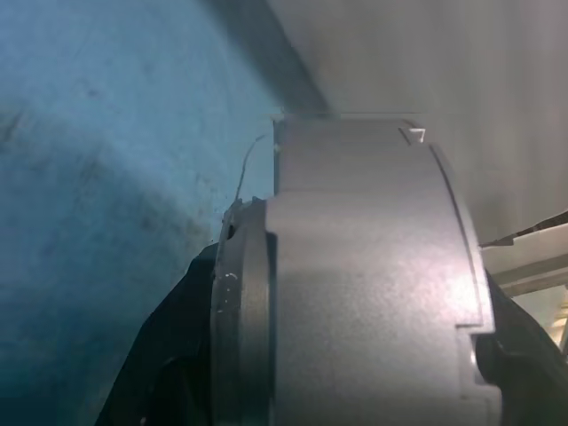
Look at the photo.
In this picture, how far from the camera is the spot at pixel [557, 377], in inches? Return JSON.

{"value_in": 2.4}

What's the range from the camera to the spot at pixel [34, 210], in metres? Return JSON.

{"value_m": 0.096}

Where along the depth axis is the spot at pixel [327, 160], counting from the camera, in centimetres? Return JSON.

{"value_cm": 6.8}

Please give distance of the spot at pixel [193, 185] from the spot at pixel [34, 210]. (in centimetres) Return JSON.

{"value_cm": 8.1}

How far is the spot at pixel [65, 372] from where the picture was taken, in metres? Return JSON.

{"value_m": 0.088}

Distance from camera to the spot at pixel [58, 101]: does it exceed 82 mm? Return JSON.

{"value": true}

